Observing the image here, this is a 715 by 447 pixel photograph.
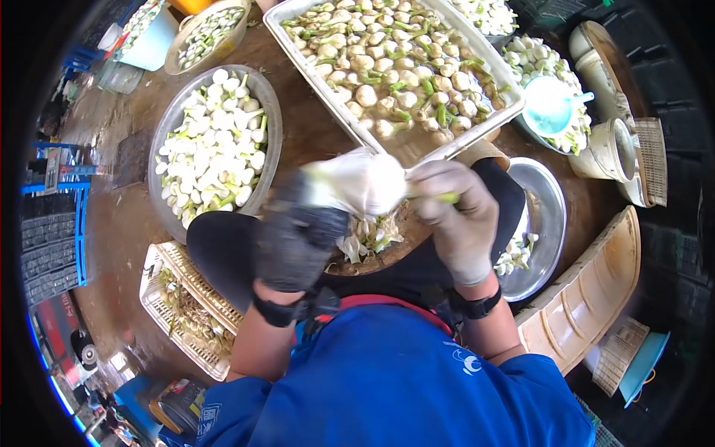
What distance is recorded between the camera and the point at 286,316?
0.779 feet

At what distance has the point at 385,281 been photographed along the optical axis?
0.44 m

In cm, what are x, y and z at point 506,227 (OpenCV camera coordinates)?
(28.6, -0.8, 41.4)

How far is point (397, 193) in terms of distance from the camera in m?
0.20

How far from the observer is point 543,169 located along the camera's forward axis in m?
0.69

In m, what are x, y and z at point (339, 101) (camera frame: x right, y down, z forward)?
(-0.065, -0.286, 0.442)

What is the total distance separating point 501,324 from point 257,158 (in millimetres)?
760

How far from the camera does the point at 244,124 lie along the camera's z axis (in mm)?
606

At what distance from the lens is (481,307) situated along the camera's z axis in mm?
256

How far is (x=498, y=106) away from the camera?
51.6 cm

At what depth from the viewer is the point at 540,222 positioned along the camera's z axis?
846mm

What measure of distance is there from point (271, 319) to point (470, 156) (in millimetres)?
671

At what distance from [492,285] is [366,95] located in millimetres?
494

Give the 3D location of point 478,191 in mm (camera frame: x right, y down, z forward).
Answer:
(99, -37, 190)

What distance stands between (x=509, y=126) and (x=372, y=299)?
91.5 centimetres

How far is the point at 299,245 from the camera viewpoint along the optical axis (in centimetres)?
19.8
